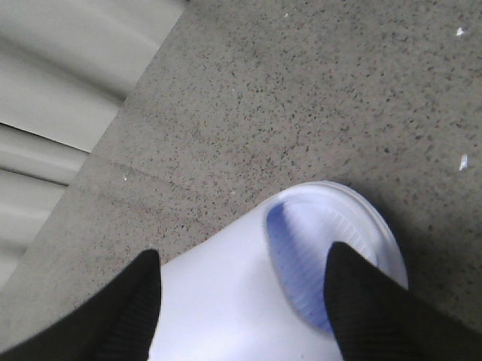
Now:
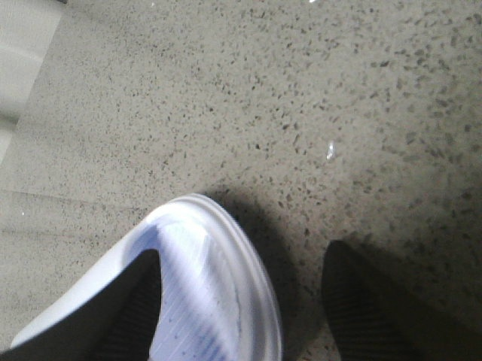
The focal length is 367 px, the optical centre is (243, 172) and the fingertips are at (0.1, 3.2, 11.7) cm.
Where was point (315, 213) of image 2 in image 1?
[441, 213]
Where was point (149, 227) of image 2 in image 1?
[279, 203]
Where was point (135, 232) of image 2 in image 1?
[268, 204]
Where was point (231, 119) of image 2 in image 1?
[361, 123]
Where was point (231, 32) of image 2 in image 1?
[369, 50]
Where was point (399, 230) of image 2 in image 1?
out of view
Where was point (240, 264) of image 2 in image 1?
[382, 244]
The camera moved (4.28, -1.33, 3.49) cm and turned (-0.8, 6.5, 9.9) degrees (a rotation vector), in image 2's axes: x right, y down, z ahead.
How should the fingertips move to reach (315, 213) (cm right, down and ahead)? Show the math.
Match in image 1: (441, 213)
Lens distortion: small
Corrected for the turn = (441, 213) rotated by (0.8, -6.5, -9.9) degrees = (394, 177)
Disparity in x = 394 - 315 = 79 px
Pixels from centre = 394 - 243 = 151 px
Depth = (focal length * move right - pixels from centre * move ahead) / disparity = (367 * 4.28 - 151 * 3.49) / 79 = (1570.76 - 526.99) / 79 = 1043.77 / 79 = 13.2 cm
Right of the camera = (x - centre x) * depth / focal length = (315 - 243) * 13.2 / 367 = 2.6 cm
Down from the camera = (y - centre y) * depth / focal length = (213 - 172) * 13.2 / 367 = 1.5 cm
Offset = (right, down, depth) - fingertips = (2.6, 1.5, 13.2) - (0.1, 3.2, 11.7) = (2.5, -1.7, 1.5) cm
Would the fingertips close on that exact spot? no
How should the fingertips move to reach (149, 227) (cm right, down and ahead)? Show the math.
Match in image 1: (279, 203)
Lens distortion: small
Corrected for the turn = (279, 203) rotated by (0.8, -6.5, -9.9) degrees = (242, 195)
Disparity in x = 242 - 149 = 93 px
Pixels from centre = 242 - 243 = -1 px
Depth = (focal length * move right - pixels from centre * move ahead) / disparity = (367 * 4.28 - (-1) * 3.49) / 93 = (1570.76 - (-3.49)) / 93 = 1574.25 / 93 = 16.9 cm
Right of the camera = (x - centre x) * depth / focal length = (149 - 243) * 16.9 / 367 = -4.3 cm
Down from the camera = (y - centre y) * depth / focal length = (227 - 172) * 16.9 / 367 = 2.5 cm
Offset = (right, down, depth) - fingertips = (-4.3, 2.5, 16.9) - (0.1, 3.2, 11.7) = (-4.4, -0.7, 5.2) cm
Would the fingertips close on that exact spot? no
